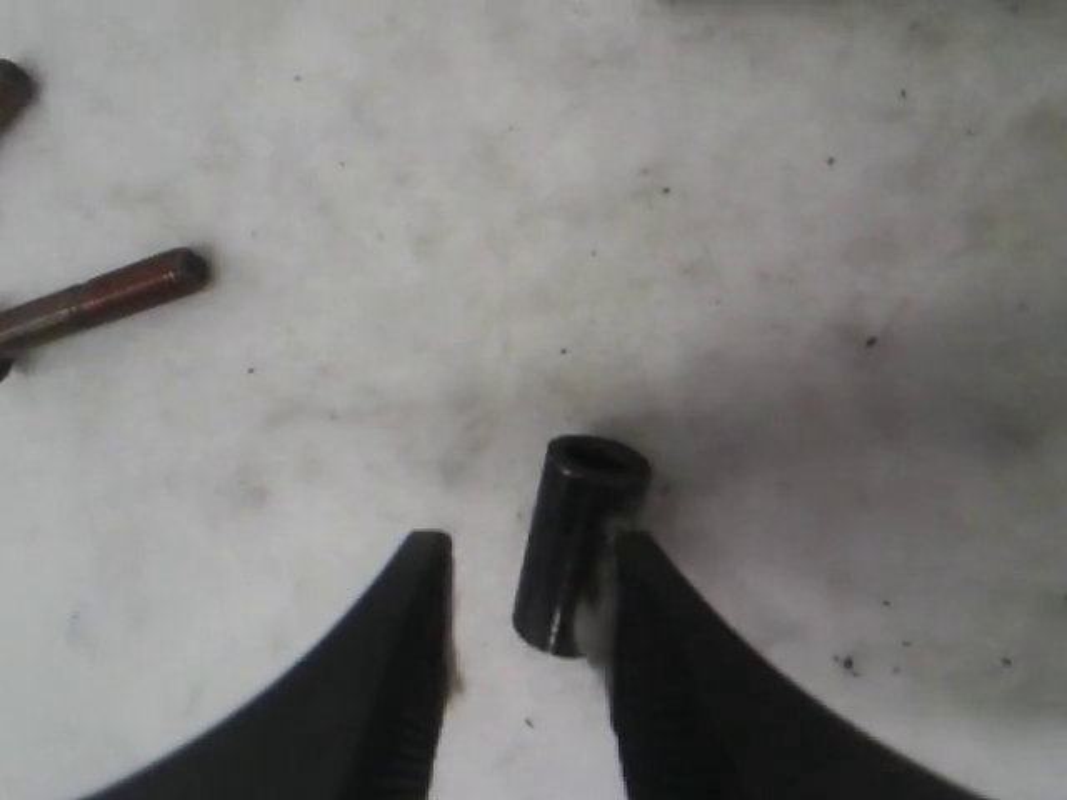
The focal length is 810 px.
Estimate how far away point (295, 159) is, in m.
0.154
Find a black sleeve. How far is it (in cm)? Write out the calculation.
Pixel: (576, 542)
Opposite edges: (555, 655), (604, 439)
Span in the image = sqrt((604 - 555)**2 + (655 - 439)**2) = 221 px
True span ~ 3.7 cm
Depth = focal length * true span / span in the image = 810 * 3.7 / 221 = 13.6 cm
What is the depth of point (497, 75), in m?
0.136
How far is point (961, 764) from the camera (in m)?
0.131
